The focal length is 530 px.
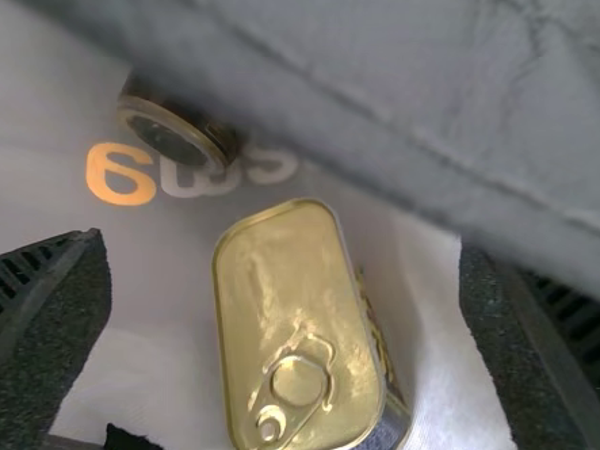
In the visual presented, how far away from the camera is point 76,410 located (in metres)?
0.244

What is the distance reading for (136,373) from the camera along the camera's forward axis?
0.823 feet

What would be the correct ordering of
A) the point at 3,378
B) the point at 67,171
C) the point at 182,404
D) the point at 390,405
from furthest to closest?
the point at 67,171, the point at 182,404, the point at 390,405, the point at 3,378

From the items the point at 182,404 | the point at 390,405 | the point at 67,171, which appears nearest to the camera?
the point at 390,405

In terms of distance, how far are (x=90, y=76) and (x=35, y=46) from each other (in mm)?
48

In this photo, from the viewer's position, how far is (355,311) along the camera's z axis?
19.5cm

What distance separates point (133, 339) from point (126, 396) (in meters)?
0.026

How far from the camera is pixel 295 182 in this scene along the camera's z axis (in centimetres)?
27.7

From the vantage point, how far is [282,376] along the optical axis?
18.7 centimetres

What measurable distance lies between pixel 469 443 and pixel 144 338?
15.2 centimetres

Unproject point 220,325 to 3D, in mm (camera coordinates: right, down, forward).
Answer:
(-29, 37, 200)

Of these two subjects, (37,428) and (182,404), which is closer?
(37,428)

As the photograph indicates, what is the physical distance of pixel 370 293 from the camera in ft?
0.820

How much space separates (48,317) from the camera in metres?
0.092

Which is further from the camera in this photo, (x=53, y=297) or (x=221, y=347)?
(x=221, y=347)

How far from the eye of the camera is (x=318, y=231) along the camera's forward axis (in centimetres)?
21.2

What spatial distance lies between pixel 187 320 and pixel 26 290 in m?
0.168

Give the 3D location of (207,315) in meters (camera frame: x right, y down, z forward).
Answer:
(-0.044, 0.043, 0.257)

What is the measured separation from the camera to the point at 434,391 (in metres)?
0.227

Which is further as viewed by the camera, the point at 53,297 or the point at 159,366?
the point at 159,366

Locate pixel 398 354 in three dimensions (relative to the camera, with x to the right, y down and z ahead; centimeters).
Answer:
(4.4, 5.8, 23.8)

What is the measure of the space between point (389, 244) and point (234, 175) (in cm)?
8.9

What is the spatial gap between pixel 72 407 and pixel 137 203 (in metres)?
0.101
